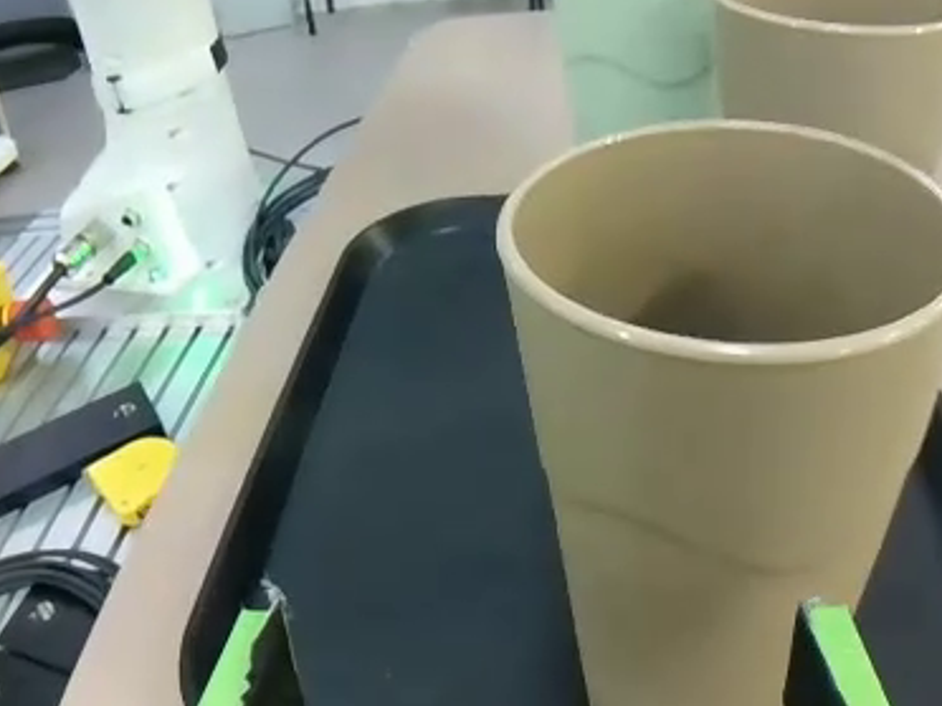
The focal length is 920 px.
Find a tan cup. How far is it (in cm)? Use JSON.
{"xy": [738, 294], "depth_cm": 21.3}
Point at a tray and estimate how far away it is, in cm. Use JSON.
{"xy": [396, 509], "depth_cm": 32.9}
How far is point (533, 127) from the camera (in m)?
0.592
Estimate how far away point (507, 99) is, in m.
0.637
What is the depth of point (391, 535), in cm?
32.0
